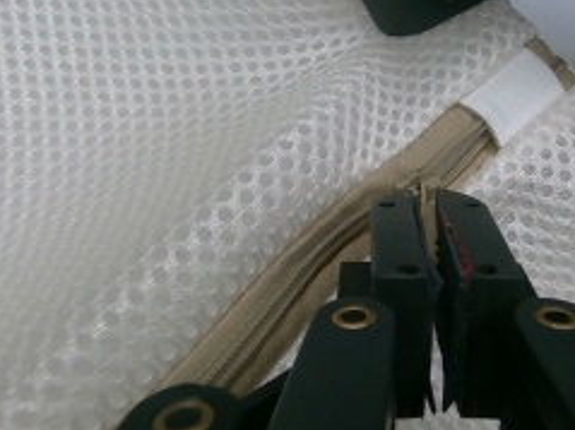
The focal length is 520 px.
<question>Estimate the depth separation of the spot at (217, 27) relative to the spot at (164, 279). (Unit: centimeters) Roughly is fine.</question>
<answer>The spot at (217, 27) sits deeper in the scene than the spot at (164, 279), by 4 cm.</answer>
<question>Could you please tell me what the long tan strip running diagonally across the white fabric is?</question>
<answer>A zipper</answer>
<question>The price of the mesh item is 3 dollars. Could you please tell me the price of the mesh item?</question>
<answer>The price of the mesh item is 3 dollars.</answer>
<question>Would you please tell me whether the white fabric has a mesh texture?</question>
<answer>Yes, the white fabric has a mesh texture with many small holes.</answer>
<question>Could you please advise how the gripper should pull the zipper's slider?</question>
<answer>Gently, along the zipper's track</answer>
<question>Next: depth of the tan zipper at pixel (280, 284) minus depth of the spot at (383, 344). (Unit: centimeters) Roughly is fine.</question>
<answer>Along the optical axis, the tan zipper at pixel (280, 284) is offset behind the spot at (383, 344) by 4 cm.</answer>
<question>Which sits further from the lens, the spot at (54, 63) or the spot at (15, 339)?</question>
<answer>Between the spot at (15, 339) and the spot at (54, 63), the greater distance from the camera belongs to the spot at (54, 63).</answer>
